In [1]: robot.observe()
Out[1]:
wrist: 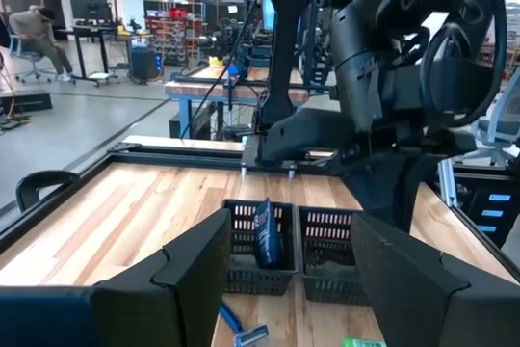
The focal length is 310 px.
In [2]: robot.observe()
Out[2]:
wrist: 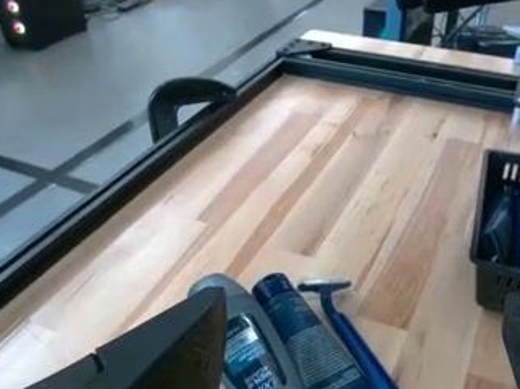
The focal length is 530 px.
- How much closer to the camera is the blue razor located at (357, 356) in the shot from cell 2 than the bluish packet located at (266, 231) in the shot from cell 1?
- 3.8 inches
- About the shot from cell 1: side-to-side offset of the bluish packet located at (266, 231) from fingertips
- left by 0.4 inches
